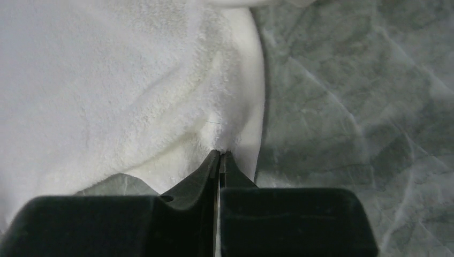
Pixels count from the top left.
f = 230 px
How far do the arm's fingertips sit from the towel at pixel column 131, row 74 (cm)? Around 9.1 centimetres to the towel at pixel column 131, row 74.
